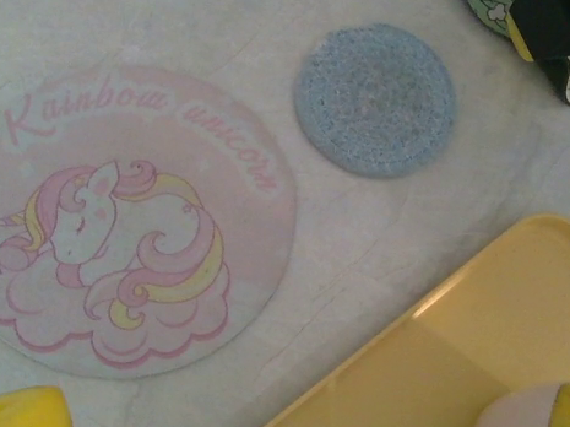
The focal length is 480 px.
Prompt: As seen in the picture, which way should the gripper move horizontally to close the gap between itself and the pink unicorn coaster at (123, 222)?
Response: Left

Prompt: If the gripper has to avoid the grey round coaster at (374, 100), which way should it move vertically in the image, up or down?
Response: Down

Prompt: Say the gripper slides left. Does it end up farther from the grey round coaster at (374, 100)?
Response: Yes

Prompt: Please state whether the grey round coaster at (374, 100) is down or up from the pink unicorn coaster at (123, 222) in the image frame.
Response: Up

